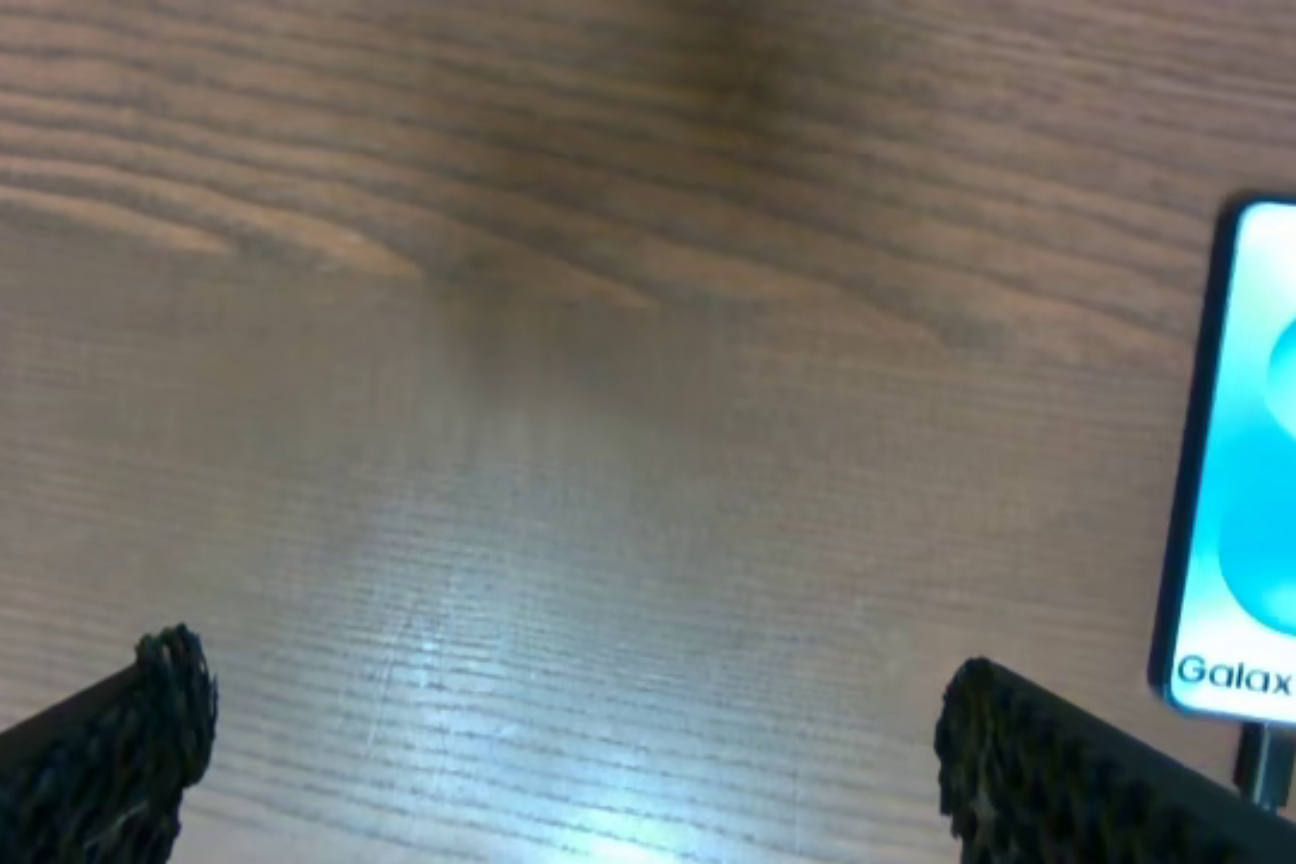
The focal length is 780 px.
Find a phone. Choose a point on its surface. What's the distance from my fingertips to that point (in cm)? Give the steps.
Where the fingertips would meet: at (566, 709), depth ≈ 9.5 cm
Phone: at (1244, 649), depth ≈ 23.9 cm
Forward = object depth − fingertip depth = 23.9 − 9.5 = 14.4 cm
Right of the fingertips ≈ 20.8 cm
Down from the fingertips ≈ 3.3 cm
Total distance = √(forward² + right² + down²) = √(14.4² + 20.8² + 3.3²) = 25.5 cm
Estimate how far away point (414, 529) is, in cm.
24.7
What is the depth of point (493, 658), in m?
0.248
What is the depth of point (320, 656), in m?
0.249
